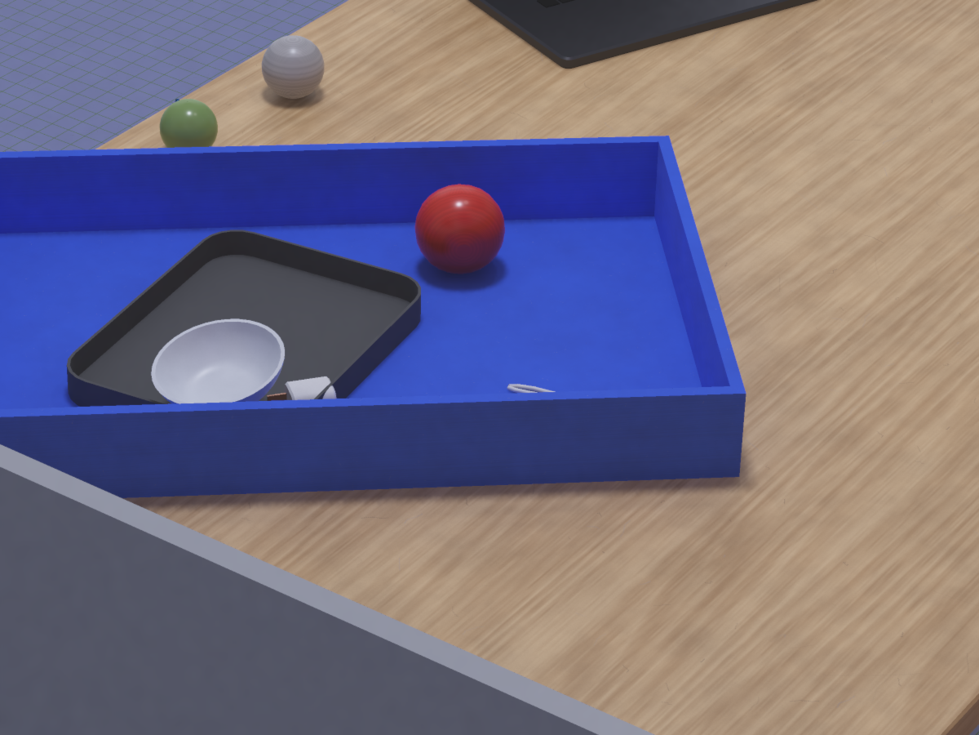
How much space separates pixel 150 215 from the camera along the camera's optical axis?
2.731 m

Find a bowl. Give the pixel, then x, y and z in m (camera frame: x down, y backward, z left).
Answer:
[219,363], at (-0.003, -2.502, 0.207)

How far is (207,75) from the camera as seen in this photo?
4.829 metres

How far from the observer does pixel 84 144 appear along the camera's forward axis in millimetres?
4642

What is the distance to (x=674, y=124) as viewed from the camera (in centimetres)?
292.5

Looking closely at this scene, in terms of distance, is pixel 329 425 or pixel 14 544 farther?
pixel 329 425

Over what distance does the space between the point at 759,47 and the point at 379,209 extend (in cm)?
49.3

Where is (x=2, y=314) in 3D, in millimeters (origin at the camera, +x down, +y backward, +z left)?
(-42, -2617, 391)

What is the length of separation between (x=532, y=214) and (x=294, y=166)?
209mm

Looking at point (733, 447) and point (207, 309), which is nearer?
point (733, 447)

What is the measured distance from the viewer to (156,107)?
186.66 inches

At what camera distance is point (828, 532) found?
7.861 ft

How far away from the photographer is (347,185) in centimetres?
273.4

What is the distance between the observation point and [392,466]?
2419 millimetres

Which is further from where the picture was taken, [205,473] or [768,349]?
[768,349]

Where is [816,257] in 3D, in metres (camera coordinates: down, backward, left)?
(-0.092, -2.733, -0.274)

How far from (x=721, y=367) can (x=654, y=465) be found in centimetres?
9.1

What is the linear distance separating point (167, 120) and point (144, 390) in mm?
380
